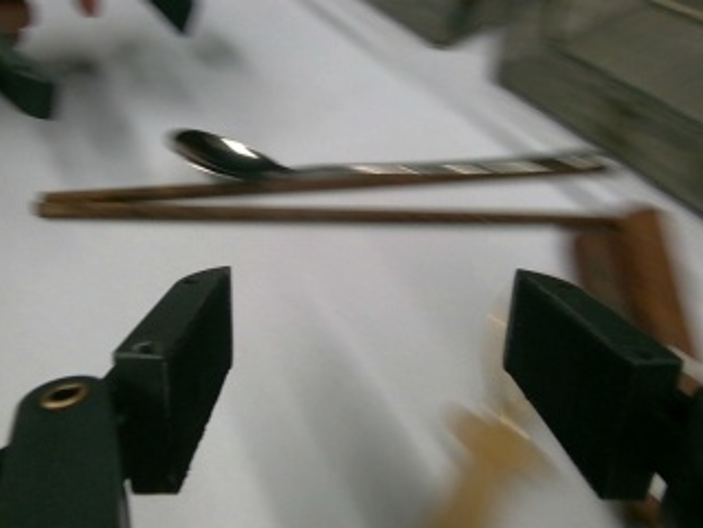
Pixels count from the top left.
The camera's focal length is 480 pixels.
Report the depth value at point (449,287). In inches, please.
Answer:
about 6.9 in
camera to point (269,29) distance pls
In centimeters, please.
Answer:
about 29.5 cm
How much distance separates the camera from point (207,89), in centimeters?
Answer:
about 26.1 cm
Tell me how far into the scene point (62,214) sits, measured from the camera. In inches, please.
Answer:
about 8.1 in
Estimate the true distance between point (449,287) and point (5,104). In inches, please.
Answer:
about 10.9 in
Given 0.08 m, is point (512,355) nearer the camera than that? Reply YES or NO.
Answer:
NO
